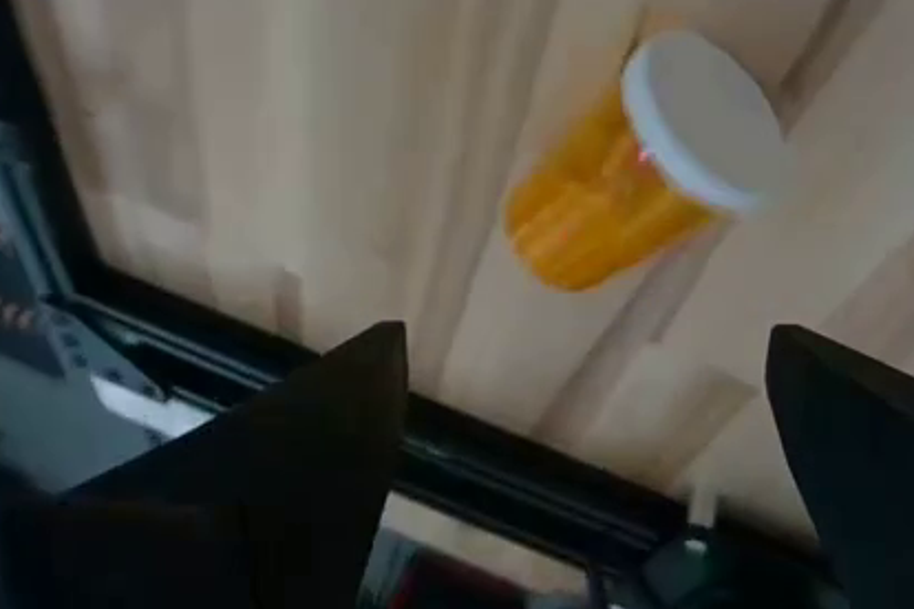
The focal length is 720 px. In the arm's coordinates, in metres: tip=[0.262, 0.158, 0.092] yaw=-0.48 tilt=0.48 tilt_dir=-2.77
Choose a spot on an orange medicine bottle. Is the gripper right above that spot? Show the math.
Orange medicine bottle: at (667, 164)
Spot straight below the gripper: (677, 149)
Offset right in the picture ≈ -0.001 m
Offset up in the picture ≈ -0.003 m
Picture right, in the arm's axes = (cos(yaw), sin(yaw)) = (cos(-0.48), sin(-0.48)) = (0.887, -0.462)
Picture up, in the arm's axes = (-sin(yaw), cos(yaw)) = (0.462, 0.887)
Move = offset right × picture right + offset up × picture up = -0.001 × (0.887, -0.462) + (-0.003) × (0.462, 0.887) = (-0.002, -0.002) m
Goal = tip + move = (0.262, 0.158) + (-0.002, -0.002) = (0.260, 0.156) m
Distance to move = √((-0.002)² + (-0.002)²) = 0.003 m
Lined up (within 0.02 m)? 0.003 < 0.02, so yes
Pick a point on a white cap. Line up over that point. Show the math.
White cap: at (700, 118)
Spot straight below the gripper: (677, 149)
Offset right in the picture ≈ 0.004 m
Offset up in the picture ≈ 0.002 m
Picture right, in the arm's axes = (cos(yaw), sin(yaw)) = (cos(-0.48), sin(-0.48)) = (0.887, -0.462)
Picture up, in the arm's axes = (-sin(yaw), cos(yaw)) = (0.462, 0.887)
Move = offset right × picture right + offset up × picture up = 0.004 × (0.887, -0.462) + 0.002 × (0.462, 0.887) = (0.004, 0.000) m
Goal = tip + move = (0.262, 0.158) + (0.004, 0.000) = (0.266, 0.158) m
Distance to move = √(0.004² + 0.000²) = 0.004 m
Lined up to begin with (within 0.02 m)? 0.004 < 0.02, so yes
